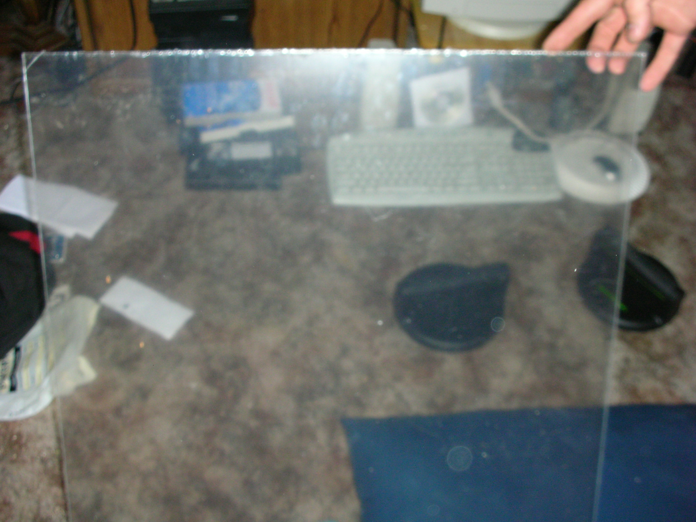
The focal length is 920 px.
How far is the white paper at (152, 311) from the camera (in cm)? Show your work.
Edges: (111, 287), (182, 326)
Physical span ≈ 14.4 cm
Span in pixels = sqrt((182 - 111)^2 + (326 - 287)^2) = 81 px
Distance from the camera = focal length * physical span / span in pixels = 920 * 14.4 / 81 = 163.6 cm
